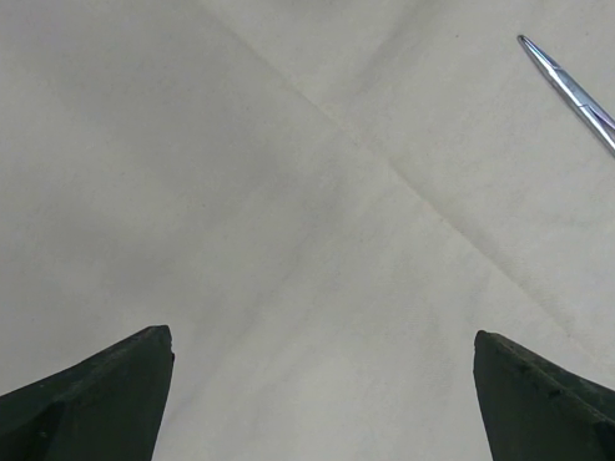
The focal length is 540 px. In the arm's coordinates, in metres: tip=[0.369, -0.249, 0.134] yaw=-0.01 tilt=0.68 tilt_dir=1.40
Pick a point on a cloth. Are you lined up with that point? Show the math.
Cloth: pixel (270, 160)
Where the gripper would land if lowered straight down: (294, 266)
Offset right in the image ≈ -0.011 m
Offset up in the image ≈ 0.049 m
Image right, in the arm's axes = (cos(yaw), sin(yaw)) = (cos(-0.01), sin(-0.01)) = (1.000, -0.010)
Image up, in the arm's axes = (-sin(yaw), cos(yaw)) = (0.010, 1.000)
Move = offset right × image right + offset up × image up = -0.011 × (1.000, -0.010) + 0.049 × (0.010, 1.000) = (-0.011, 0.049) m
Goal = tip + move = (0.369, -0.249) + (-0.011, 0.049) = (0.358, -0.200) m
Length of the move = √((-0.011)² + 0.049²) = 0.050 m
Lined up (within 0.02 m)? 0.050 ≥ 0.02, so no
